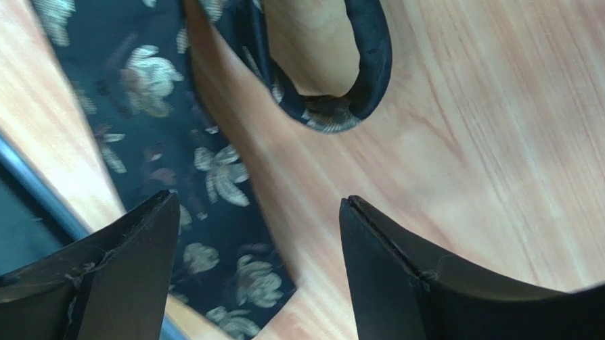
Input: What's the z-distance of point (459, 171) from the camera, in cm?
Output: 18.0 cm.
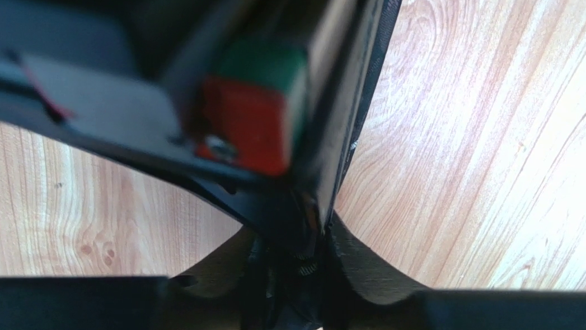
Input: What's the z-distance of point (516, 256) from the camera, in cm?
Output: 15.9 cm.
